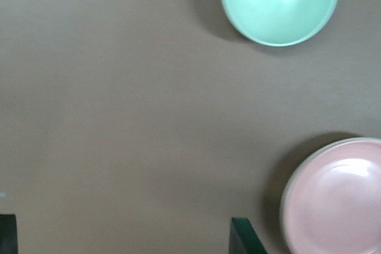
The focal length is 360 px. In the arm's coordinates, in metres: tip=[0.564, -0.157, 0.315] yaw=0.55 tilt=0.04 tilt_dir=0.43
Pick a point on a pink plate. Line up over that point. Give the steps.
Pink plate: at (355, 210)
Spot straight below the gripper: (129, 126)
Offset right in the picture ≈ 0.299 m
Offset up in the picture ≈ -0.119 m
Picture right, in the arm's axes = (cos(yaw), sin(yaw)) = (cos(0.55), sin(0.55)) = (0.853, 0.523)
Picture up, in the arm's axes = (-sin(yaw), cos(yaw)) = (-0.523, 0.853)
Move = offset right * picture right + offset up * picture up = 0.299 * (0.853, 0.523) + (-0.119) * (-0.523, 0.853) = (0.317, 0.055) m
Goal = tip + move = (0.564, -0.157) + (0.317, 0.055) = (0.881, -0.102) m
Distance to move = sqrt(0.317^2 + 0.055^2) = 0.322 m
Lined up before the move (within 0.02 m)? 0.322 >= 0.02, so no
